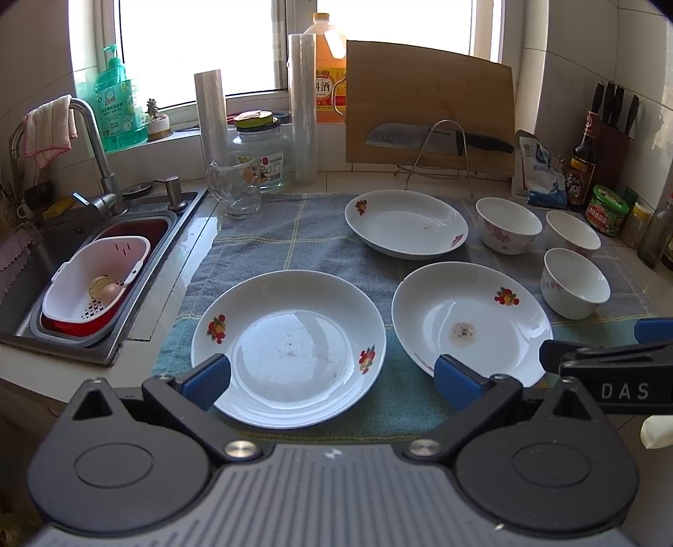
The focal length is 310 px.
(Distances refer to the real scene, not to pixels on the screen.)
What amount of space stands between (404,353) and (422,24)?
766 millimetres

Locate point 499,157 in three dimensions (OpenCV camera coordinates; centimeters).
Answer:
(33.7, -25.4, 53.6)

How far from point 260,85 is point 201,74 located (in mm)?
251

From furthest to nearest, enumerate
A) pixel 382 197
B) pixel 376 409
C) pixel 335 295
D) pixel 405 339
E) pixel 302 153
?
pixel 302 153, pixel 382 197, pixel 335 295, pixel 405 339, pixel 376 409

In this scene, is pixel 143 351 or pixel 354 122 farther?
pixel 354 122

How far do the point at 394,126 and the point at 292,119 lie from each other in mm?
188

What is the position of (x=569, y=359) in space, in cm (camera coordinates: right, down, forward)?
(11.2, 3.6, 11.5)

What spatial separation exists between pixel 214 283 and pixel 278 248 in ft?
0.352

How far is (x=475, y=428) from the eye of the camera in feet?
0.210

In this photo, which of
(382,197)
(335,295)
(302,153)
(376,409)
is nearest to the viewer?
(376,409)

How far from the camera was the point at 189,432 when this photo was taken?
6.3 centimetres

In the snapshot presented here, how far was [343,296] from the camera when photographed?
0.327 metres

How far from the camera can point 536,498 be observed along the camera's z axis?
0.123 ft

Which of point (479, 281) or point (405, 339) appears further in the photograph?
point (479, 281)

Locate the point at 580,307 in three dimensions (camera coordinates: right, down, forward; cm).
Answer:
(29.9, 3.1, 29.3)

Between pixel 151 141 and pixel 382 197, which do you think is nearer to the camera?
pixel 382 197

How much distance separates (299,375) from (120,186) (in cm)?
70.3

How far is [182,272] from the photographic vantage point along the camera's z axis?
0.401 m

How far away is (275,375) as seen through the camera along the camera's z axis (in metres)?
0.279

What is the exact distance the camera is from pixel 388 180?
618 mm

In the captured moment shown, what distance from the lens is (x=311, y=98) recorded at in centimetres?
49.9

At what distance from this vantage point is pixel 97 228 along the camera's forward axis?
521mm

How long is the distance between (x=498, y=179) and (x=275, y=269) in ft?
1.930
